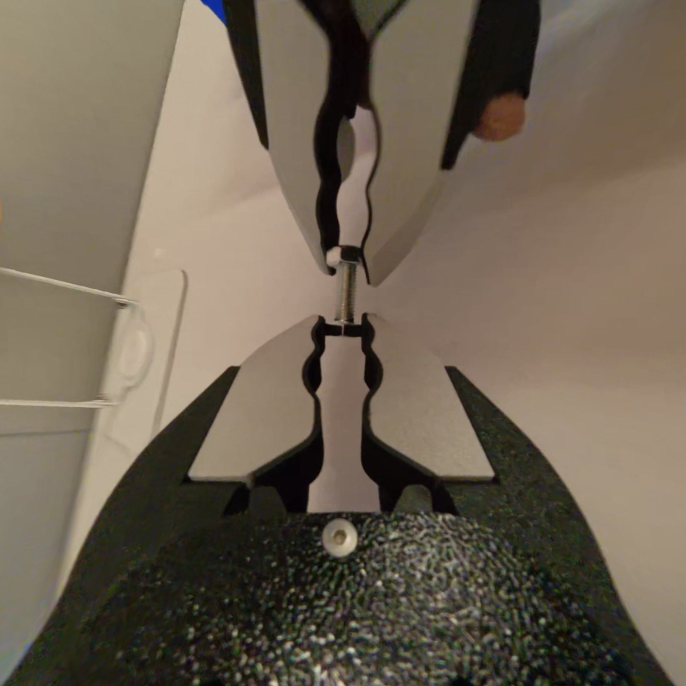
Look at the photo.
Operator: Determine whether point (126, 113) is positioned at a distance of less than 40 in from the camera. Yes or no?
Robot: Yes.
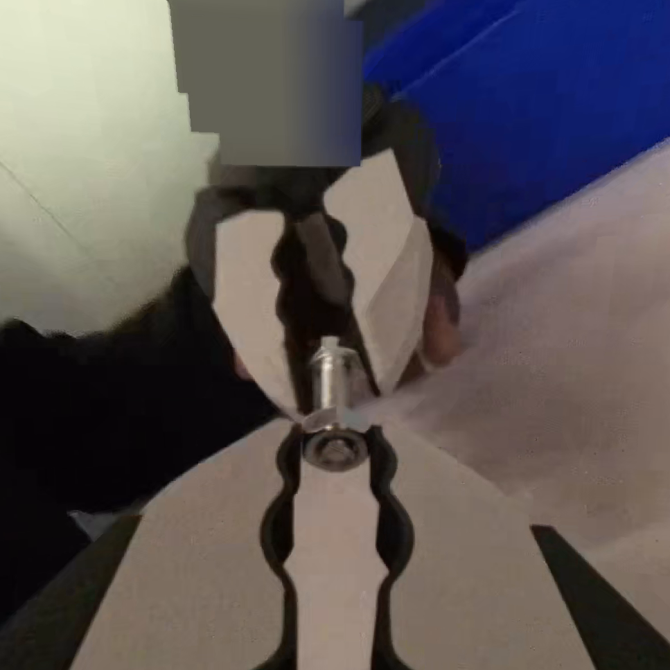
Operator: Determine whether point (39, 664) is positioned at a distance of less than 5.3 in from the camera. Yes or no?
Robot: Yes.
